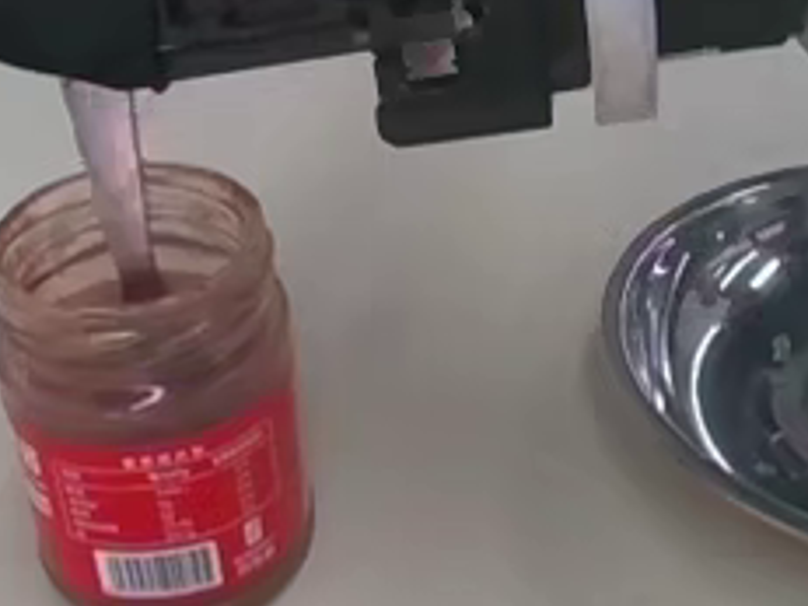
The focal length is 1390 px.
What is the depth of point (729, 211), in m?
0.326
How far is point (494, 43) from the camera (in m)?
0.208
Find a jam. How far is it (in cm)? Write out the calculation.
Location: (152, 390)
Edge pixels: (12, 429), (297, 369)
Span in pixels = sqrt((297 - 12)**2 + (429 - 369)**2) = 291 px
Real span ~ 5.2 cm
Depth = focal length * real span / span in pixels = 1390 * 5.2 / 291 = 24.8 cm
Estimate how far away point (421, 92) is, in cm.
21.6
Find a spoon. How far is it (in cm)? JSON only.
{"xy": [110, 155], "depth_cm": 23.5}
